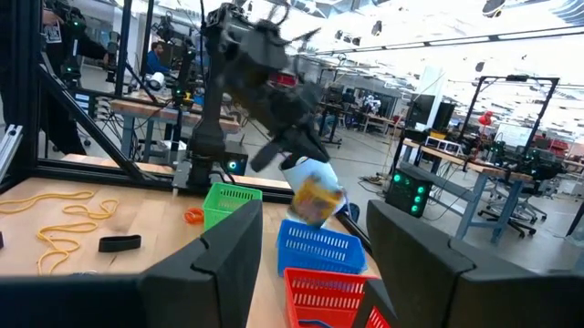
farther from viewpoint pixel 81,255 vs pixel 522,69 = pixel 522,69
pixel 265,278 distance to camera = 482 mm
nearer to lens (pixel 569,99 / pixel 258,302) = pixel 258,302
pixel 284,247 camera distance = 509 mm
